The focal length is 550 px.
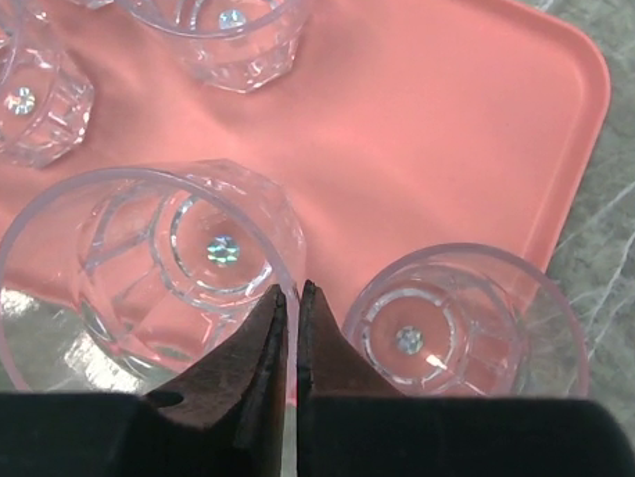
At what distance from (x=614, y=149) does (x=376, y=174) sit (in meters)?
0.124

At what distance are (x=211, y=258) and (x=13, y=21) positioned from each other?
164mm

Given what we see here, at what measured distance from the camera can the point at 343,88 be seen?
0.884 ft

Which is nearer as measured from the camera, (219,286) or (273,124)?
(219,286)

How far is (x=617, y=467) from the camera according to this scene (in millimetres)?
32

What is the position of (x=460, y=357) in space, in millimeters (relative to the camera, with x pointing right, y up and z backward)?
(69, -57, -264)

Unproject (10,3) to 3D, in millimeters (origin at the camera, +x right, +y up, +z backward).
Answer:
(-153, 117, -266)

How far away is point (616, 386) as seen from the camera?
0.271m

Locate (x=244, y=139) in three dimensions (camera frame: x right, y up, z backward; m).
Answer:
(-0.036, 0.049, -0.267)

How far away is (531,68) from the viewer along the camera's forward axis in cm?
27.2

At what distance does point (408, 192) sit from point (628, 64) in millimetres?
135

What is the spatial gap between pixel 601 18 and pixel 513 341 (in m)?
0.173

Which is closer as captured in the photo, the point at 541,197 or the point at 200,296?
the point at 200,296

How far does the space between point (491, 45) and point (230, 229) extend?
16.3 cm

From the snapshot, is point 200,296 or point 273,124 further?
point 273,124

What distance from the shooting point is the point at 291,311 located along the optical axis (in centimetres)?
12.5

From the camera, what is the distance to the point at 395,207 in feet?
0.877

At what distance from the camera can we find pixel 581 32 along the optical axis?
265 mm

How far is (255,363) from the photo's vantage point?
0.296 ft

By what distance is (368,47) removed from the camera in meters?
0.270

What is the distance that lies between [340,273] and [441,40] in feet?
0.417
